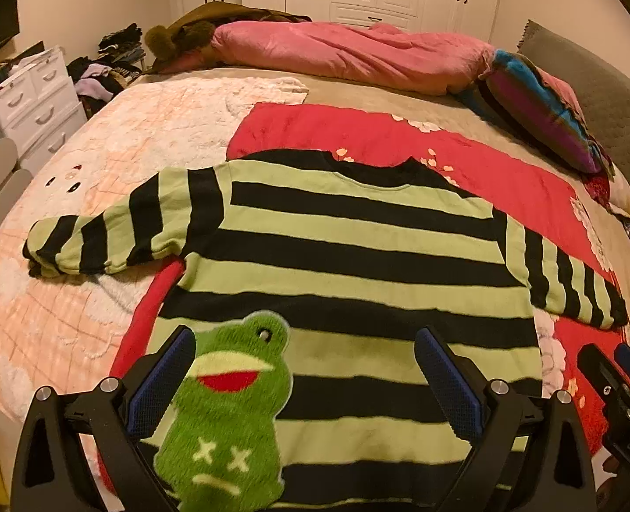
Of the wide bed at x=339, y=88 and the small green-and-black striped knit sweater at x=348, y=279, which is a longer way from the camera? the wide bed
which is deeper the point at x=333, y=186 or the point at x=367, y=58 the point at x=367, y=58
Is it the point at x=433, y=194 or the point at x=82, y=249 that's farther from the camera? the point at x=433, y=194
